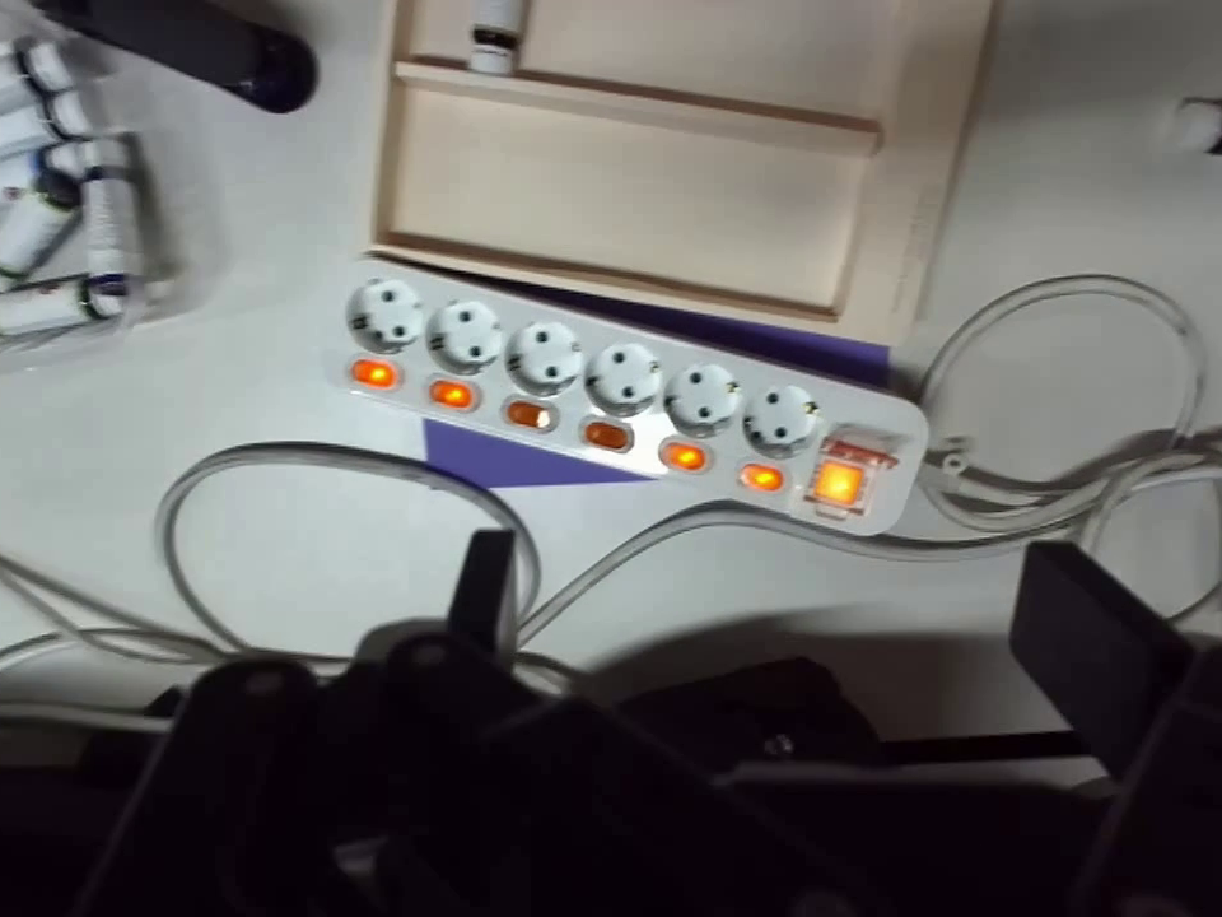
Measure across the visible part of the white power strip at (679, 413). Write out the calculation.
Real span ≈ 30.6 cm
Endpoints: (338, 322), (915, 476)
Apparent span = √((915 − 338)² + (476 − 322)²) = 597 px
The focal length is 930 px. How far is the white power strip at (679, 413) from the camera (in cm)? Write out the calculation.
Distance from the camera = focal length × real span ÷ apparent span = 930 × 30.6 ÷ 597 = 47.7 cm
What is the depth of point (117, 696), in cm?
58.1
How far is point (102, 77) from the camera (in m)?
0.49
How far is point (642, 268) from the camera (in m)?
0.50
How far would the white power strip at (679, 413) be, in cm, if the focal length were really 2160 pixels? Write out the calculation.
Distance from the camera = focal length × real span ÷ apparent span = 2160 × 30.6 ÷ 597 = 110.7 cm
